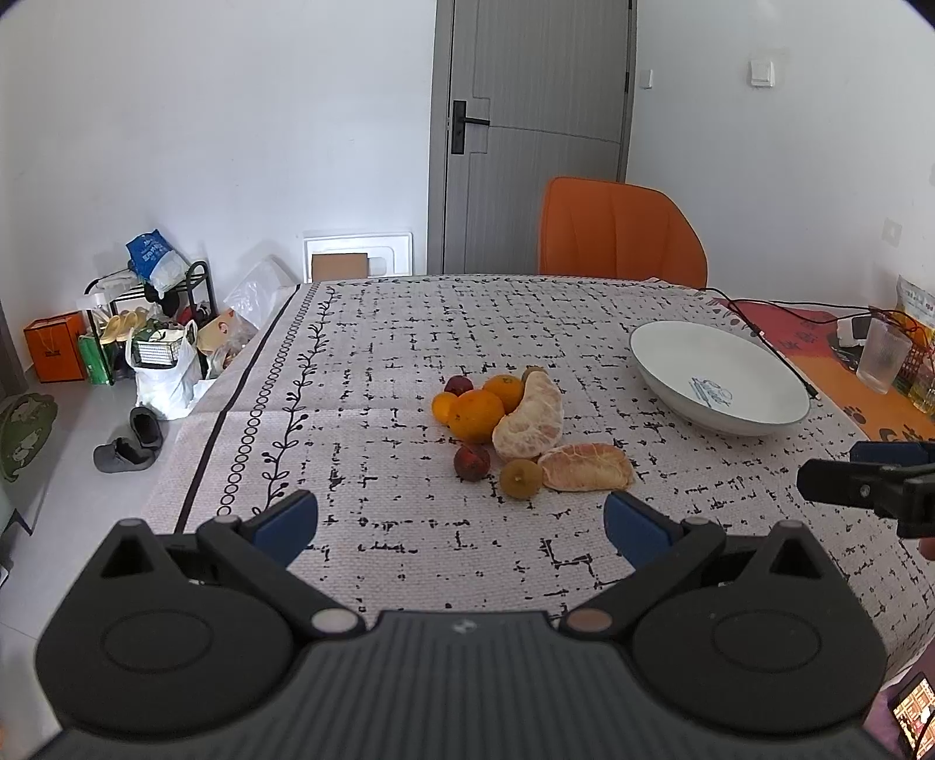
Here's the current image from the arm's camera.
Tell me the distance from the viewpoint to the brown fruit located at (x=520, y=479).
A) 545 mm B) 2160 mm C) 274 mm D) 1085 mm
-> C
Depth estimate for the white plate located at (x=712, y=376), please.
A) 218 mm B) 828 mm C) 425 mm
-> C
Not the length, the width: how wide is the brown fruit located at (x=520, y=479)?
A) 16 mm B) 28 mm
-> B
